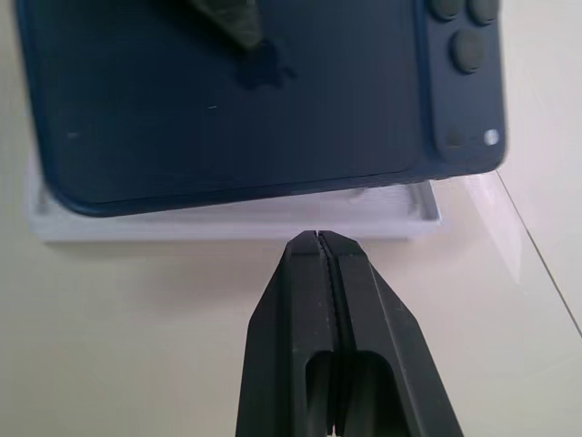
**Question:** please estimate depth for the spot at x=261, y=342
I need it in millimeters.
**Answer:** 63 mm

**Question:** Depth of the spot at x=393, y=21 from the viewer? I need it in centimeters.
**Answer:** 11.7 cm

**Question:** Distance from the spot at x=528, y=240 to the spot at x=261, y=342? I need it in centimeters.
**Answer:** 23.3 cm

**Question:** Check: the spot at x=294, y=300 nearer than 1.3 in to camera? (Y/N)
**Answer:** N

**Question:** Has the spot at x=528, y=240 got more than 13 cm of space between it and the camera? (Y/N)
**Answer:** Y

